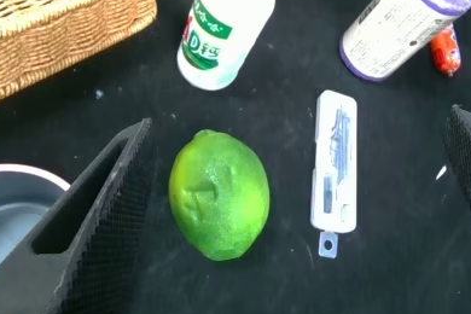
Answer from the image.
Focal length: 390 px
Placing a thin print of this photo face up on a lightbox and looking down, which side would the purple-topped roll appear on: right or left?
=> right
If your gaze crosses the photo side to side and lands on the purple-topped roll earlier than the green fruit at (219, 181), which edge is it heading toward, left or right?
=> left
